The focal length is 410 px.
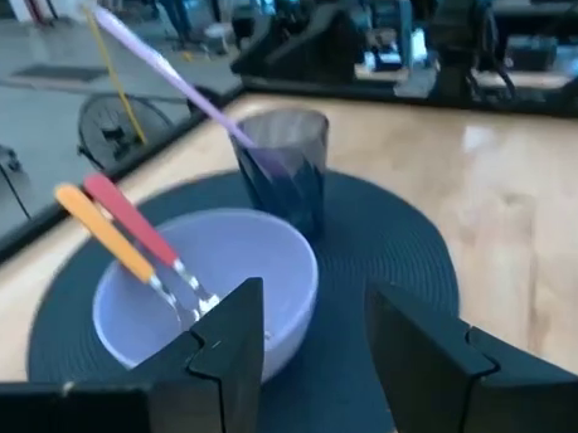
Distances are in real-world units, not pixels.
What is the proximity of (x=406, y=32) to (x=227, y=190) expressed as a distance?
0.260m

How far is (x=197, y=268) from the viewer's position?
1.053 feet

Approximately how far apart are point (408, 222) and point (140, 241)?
0.252 metres

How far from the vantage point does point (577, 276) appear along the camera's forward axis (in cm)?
33.3

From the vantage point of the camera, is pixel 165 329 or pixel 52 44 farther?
pixel 52 44

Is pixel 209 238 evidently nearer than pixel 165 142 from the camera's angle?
Yes

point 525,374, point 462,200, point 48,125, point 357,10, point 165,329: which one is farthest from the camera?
point 48,125

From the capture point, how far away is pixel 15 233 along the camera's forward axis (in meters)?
0.428

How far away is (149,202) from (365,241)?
26.0 centimetres

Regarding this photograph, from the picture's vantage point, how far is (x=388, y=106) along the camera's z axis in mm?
642

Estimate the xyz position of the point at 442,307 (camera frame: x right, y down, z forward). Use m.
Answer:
(0.117, 0.070, 0.316)

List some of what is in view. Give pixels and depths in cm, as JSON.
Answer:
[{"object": "orange-handled utensil", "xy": [103, 228], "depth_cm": 28.2}]

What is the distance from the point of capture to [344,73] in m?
0.340

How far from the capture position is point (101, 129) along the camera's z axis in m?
1.741

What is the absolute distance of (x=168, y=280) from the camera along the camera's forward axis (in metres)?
0.293

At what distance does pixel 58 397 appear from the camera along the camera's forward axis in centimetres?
3.4

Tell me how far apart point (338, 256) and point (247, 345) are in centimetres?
30.3

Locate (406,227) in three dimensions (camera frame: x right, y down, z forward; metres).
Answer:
(0.112, 0.010, 0.398)
